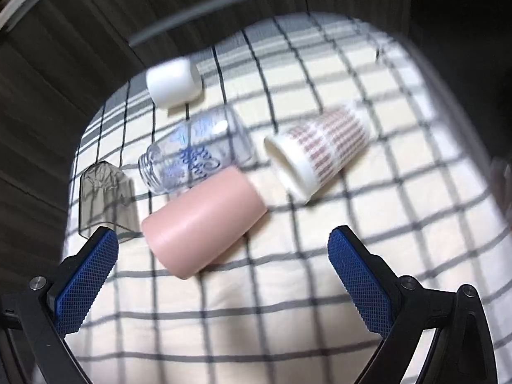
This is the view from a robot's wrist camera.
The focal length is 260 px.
(1) Considering only the plain pink cup at pixel (197, 226) and the white cup at pixel (174, 83), is the white cup at pixel (174, 83) in the foreground or the background?
Solution: the background
(2) Slicing the image top to bottom at a point between the plaid paper cup at pixel (311, 152) and the plain pink cup at pixel (197, 226), would the plain pink cup at pixel (197, 226) be in the right or left half?
Solution: left
(3) If a depth map placed the white cup at pixel (174, 83) at the distance where the plaid paper cup at pixel (311, 152) really is, would the mapped distance for the white cup at pixel (174, 83) be too low or too high?
Solution: too low
(4) If someone pokes the right side of the plain pink cup at pixel (197, 226) from the camera's perspective, does it slide closer or farther with respect to the plaid paper cup at pixel (311, 152)?
Solution: farther
